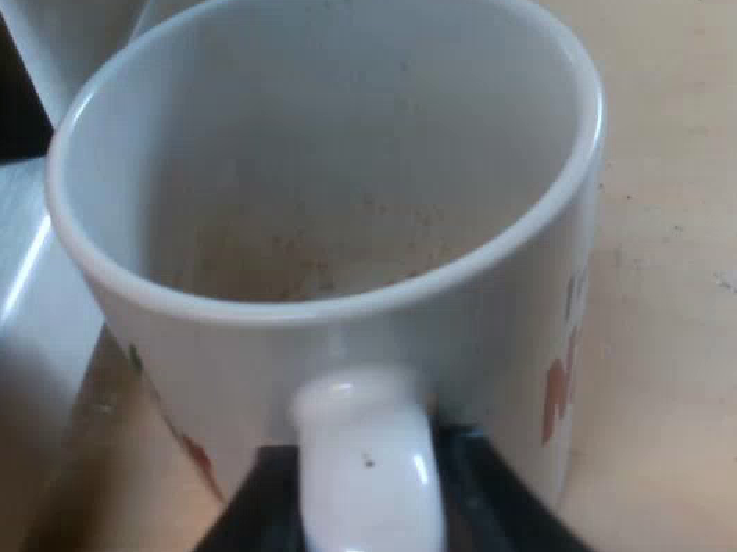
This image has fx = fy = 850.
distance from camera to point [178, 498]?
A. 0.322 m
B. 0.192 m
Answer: B.
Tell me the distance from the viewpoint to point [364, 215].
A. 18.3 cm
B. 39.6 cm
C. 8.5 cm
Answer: A.
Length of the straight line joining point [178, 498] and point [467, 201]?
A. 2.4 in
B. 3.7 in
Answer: B.
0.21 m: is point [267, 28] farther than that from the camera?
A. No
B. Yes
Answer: A.
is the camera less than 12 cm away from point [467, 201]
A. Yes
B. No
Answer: B.
